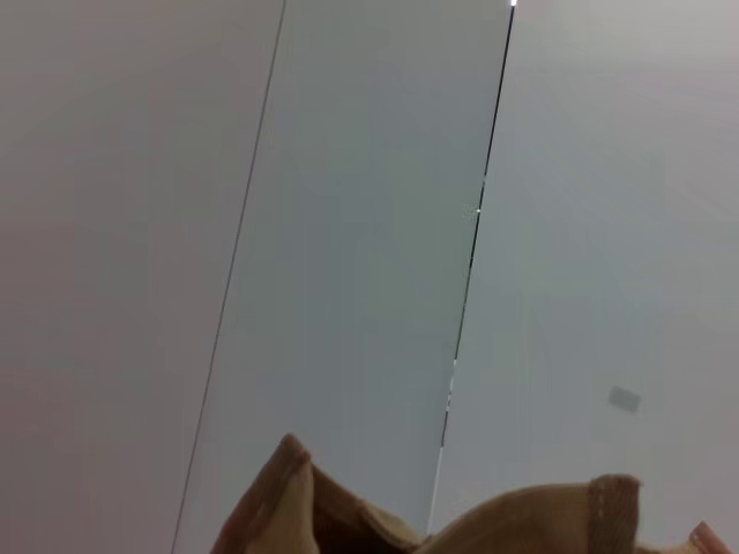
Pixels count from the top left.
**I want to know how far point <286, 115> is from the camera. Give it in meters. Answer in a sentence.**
From the lens, point <286, 115> is about 0.567 m away.

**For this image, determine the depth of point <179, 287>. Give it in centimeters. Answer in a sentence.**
The distance between the lens and point <179, 287> is 48.1 cm.

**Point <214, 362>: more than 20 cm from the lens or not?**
yes

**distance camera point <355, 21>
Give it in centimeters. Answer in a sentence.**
The camera is separated from point <355, 21> by 64.1 cm.

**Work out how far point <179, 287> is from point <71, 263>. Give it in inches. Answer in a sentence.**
distance from point <179, 287> to point <71, 263> is roughly 3.3 in

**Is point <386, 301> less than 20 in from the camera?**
no

